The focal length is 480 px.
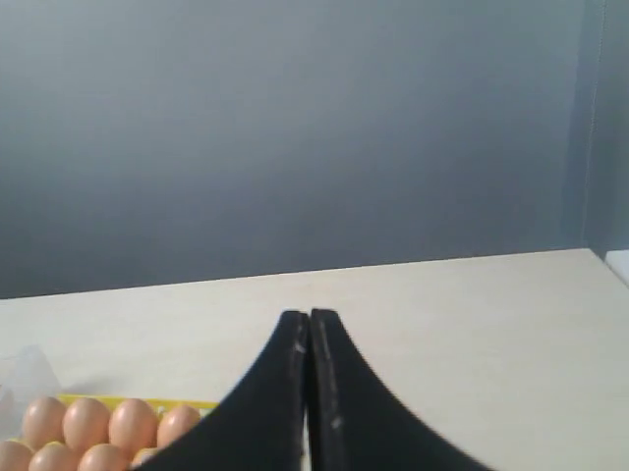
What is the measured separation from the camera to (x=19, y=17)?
87.3cm

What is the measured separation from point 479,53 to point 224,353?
0.636 metres

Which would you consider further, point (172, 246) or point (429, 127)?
point (172, 246)

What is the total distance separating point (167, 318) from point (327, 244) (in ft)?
1.357

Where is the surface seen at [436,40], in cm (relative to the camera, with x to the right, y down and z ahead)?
(21.0, -29.6, 82.8)

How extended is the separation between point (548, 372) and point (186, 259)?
0.762 meters

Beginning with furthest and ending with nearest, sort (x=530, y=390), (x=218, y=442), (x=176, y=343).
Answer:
(x=176, y=343) → (x=530, y=390) → (x=218, y=442)

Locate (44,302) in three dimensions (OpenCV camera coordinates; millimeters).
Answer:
(-422, 139, 769)

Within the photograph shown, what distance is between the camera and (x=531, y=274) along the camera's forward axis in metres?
0.684

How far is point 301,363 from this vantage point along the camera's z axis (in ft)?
0.298

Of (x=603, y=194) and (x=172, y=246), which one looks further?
(x=172, y=246)

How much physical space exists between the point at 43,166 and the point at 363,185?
2.132ft

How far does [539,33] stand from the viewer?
0.805m

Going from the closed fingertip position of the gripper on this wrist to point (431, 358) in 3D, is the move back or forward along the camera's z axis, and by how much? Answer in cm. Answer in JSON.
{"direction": "forward", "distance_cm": 43.9}

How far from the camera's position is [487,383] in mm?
516

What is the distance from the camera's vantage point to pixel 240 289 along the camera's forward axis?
0.736 meters

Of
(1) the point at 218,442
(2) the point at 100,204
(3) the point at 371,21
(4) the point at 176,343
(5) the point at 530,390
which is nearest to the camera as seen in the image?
(1) the point at 218,442

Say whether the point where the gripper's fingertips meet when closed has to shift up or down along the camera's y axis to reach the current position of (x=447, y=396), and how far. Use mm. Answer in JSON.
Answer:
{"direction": "down", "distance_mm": 158}

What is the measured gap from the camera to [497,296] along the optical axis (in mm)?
647

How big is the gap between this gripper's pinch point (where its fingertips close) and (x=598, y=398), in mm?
480

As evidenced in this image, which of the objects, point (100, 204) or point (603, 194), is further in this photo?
point (100, 204)

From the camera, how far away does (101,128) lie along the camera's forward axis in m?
0.952

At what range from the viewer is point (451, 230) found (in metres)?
0.980

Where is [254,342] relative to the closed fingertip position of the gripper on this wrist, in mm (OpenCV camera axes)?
(-75, 133, 502)

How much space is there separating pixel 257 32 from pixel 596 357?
70.2 cm

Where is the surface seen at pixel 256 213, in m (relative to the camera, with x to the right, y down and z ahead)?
(-0.118, -0.003, 1.001)

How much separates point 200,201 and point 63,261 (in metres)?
0.364
